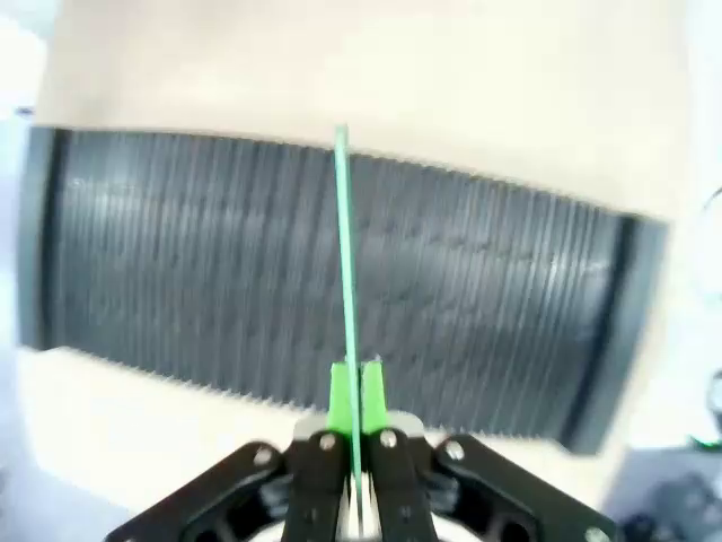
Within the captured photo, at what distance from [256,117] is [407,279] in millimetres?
155

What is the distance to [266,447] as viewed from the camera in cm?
10.1

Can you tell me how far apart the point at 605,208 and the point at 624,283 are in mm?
55

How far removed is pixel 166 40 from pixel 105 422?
33.5cm

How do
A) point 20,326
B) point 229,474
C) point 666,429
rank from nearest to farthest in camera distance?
1. point 229,474
2. point 20,326
3. point 666,429

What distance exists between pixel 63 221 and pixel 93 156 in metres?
0.057

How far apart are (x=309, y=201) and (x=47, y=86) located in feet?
0.929

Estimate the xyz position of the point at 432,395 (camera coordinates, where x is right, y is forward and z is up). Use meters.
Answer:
(0.051, 0.275, -0.083)

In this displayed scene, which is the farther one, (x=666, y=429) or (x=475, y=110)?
(x=666, y=429)

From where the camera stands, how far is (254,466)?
0.307 ft

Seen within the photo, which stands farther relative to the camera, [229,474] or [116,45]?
[116,45]

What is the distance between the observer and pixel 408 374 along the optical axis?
0.899 ft

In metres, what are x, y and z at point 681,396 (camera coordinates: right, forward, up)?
(0.315, 0.298, -0.117)

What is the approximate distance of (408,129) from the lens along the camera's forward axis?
0.878ft

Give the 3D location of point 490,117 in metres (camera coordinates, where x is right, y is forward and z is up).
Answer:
(0.092, 0.264, 0.112)

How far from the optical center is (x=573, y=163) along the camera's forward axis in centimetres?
26.8

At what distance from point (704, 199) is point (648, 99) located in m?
0.105

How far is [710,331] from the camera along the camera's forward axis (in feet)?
0.941

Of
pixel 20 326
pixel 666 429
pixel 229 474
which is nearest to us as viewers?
pixel 229 474

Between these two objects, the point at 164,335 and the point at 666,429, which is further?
the point at 666,429

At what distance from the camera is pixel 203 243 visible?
262 mm

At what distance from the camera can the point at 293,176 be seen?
25.4 centimetres

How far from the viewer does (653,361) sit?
0.956 feet
